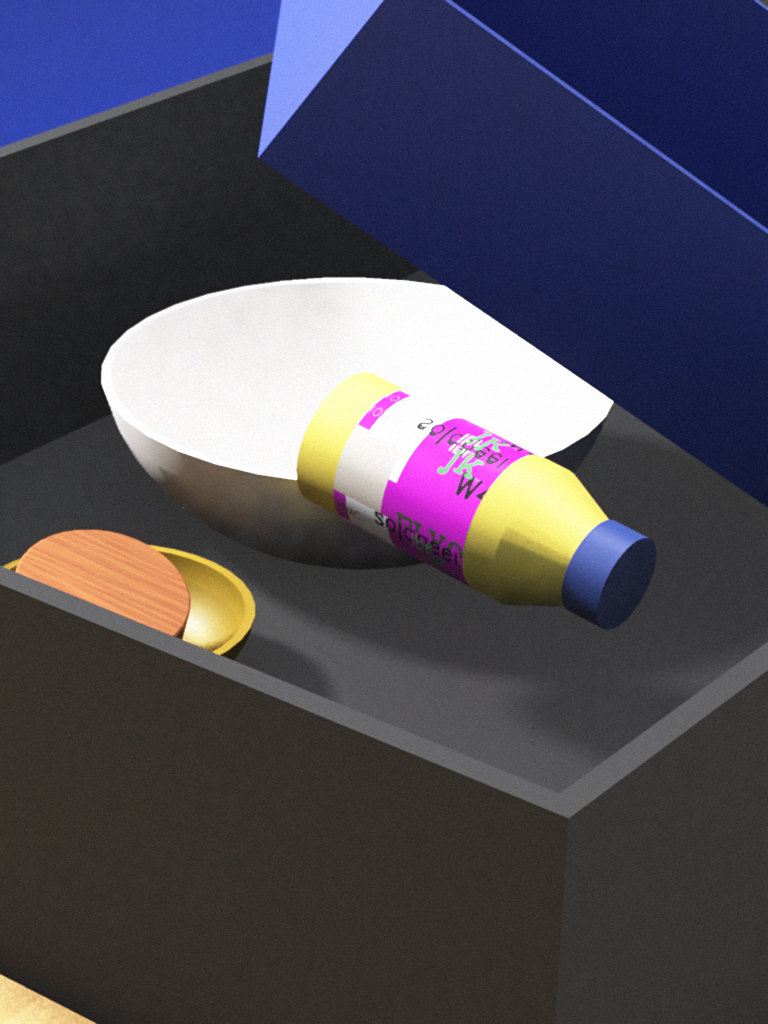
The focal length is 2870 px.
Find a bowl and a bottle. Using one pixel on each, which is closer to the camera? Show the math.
Bowl: pixel (280, 370), depth ≈ 106.4 cm
Bottle: pixel (469, 503), depth ≈ 84.7 cm
Depths: 84.7 < 106.4
Answer: bottle
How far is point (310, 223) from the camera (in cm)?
116.0
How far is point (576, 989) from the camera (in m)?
0.65
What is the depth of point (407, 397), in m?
0.88
